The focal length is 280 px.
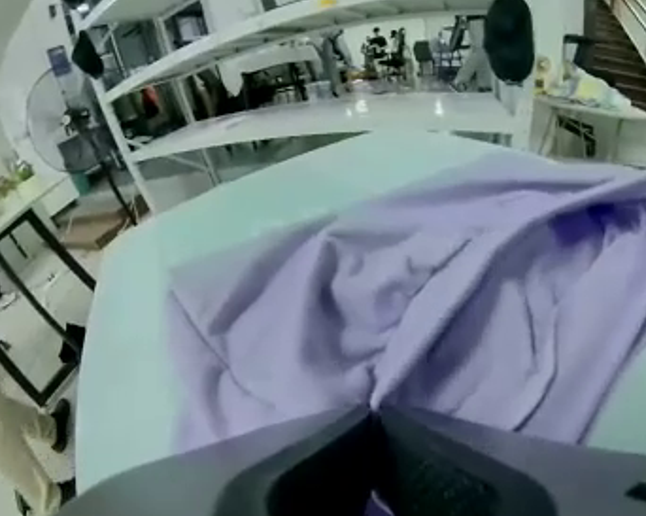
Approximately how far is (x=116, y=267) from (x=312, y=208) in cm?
28.3

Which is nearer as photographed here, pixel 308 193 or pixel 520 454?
pixel 520 454

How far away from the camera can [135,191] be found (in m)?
2.646

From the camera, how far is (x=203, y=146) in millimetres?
1259

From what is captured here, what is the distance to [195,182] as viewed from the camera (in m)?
2.288

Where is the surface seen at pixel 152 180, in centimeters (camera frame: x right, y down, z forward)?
(-159.5, -71.8, 247.7)

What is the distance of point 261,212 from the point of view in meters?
0.381

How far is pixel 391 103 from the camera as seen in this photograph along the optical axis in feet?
3.693

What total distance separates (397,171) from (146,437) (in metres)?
0.413

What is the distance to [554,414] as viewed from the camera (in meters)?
0.101

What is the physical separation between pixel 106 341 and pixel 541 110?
1.229m

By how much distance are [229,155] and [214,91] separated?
757 mm

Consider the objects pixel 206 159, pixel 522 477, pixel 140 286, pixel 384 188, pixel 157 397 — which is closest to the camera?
pixel 522 477

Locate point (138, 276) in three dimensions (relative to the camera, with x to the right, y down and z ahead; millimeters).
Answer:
(-225, 21, 324)

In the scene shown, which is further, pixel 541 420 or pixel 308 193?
pixel 308 193

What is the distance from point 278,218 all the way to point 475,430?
1.050ft

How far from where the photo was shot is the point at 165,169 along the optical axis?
2361 millimetres

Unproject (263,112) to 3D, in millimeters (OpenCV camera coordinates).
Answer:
(-339, -792, 1479)

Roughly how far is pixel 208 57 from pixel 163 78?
1.217 ft

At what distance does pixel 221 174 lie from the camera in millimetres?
2165

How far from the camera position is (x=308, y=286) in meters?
0.156

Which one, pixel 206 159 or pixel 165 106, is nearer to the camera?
pixel 206 159

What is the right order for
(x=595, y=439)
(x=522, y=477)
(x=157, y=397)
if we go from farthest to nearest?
(x=157, y=397)
(x=595, y=439)
(x=522, y=477)
